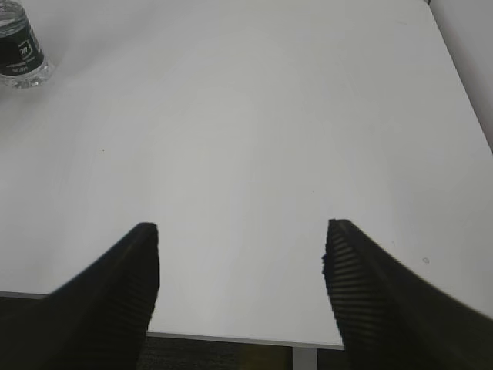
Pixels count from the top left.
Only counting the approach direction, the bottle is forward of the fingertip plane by 37 cm.
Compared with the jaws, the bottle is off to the left.
